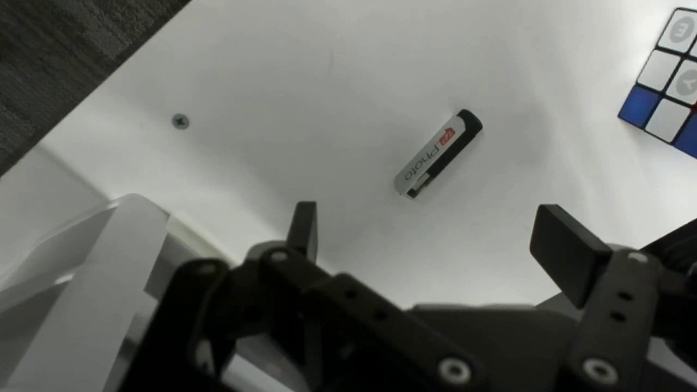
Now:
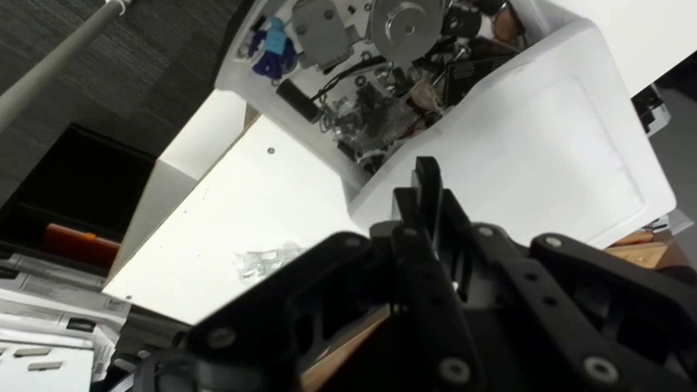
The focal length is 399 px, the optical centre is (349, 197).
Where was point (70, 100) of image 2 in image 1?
out of view
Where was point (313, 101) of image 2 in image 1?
out of view
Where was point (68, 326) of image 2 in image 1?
out of view
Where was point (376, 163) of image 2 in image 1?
out of view
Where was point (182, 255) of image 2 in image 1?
out of view
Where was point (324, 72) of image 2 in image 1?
out of view
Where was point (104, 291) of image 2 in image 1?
out of view
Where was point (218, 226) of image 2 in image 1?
out of view
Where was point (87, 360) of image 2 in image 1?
out of view
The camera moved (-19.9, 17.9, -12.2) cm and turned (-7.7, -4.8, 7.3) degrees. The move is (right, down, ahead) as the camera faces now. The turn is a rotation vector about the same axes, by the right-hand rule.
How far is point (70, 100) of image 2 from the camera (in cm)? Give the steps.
In image 1: out of view, so can't triangulate
Depth by eye ~ 115.7 cm
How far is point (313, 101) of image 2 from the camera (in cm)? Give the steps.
In image 1: out of view, so can't triangulate
Depth by eye ~ 26.9 cm
